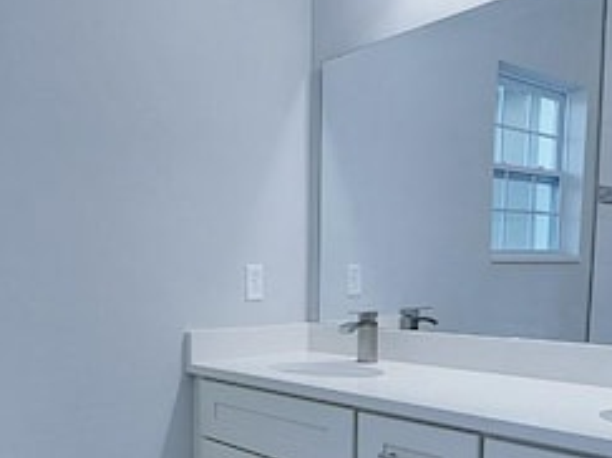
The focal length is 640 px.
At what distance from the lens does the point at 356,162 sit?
2256 mm

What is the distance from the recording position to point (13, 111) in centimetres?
156

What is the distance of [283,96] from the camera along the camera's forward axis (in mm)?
2258

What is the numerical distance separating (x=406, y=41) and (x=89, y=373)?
135 centimetres

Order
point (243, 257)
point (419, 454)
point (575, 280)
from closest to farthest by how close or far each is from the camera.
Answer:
point (419, 454)
point (575, 280)
point (243, 257)

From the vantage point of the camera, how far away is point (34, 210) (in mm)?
1574

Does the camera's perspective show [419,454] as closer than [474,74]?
Yes

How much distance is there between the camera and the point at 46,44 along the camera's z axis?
1636 mm

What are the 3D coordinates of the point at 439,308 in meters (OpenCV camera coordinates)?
(0.37, 0.25, 2.03)

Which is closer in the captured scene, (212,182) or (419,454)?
(419,454)

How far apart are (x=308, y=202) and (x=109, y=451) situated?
109cm

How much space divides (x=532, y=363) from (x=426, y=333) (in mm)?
330

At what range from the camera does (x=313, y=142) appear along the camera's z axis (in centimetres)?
233

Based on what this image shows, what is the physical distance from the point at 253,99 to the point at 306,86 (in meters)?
0.25

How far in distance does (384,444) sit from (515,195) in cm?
81

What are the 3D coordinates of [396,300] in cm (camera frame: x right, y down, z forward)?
(26, 24, 212)

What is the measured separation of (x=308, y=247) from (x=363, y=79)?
0.56 metres

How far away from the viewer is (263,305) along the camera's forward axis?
214 cm

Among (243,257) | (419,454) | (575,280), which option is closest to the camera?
(419,454)

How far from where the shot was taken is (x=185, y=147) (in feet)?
6.39

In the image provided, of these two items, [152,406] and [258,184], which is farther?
[258,184]

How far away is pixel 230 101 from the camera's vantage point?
2089mm

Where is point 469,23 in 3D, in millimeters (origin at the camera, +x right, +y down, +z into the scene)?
(403, -529, 2004)
